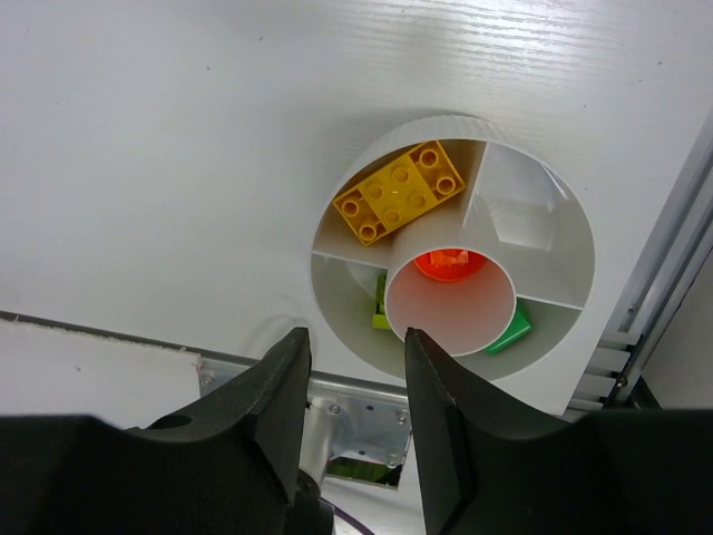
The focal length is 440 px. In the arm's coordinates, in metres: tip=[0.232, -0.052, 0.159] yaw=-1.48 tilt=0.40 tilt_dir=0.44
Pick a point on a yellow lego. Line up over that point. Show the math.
Yellow lego: pixel (399, 192)
Spot straight below the gripper: (384, 228)
Gap right in the picture ≈ 0.008 m
Gap up in the picture ≈ 0.020 m
Picture right, in the arm's axes = (cos(yaw), sin(yaw)) = (cos(-1.48), sin(-1.48)) = (0.091, -0.996)
Picture up, in the arm's axes = (-sin(yaw), cos(yaw)) = (0.996, 0.091)
Move = gap right × picture right + gap up × picture up = 0.008 × (0.091, -0.996) + 0.020 × (0.996, 0.091) = (0.021, -0.006) m
New position = tip + move = (0.232, -0.052) + (0.021, -0.006) = (0.253, -0.058) m
Distance to move = √(0.021² + (-0.006)²) = 0.022 m
Already lined up (within 0.02 m)? 0.022 ≥ 0.02, so no
